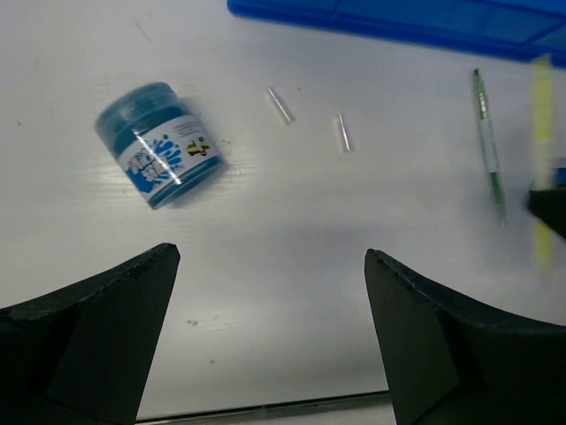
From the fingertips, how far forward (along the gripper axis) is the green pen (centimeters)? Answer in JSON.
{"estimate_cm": 17.6}
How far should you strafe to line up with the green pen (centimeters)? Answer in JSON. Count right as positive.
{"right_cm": 18.8}
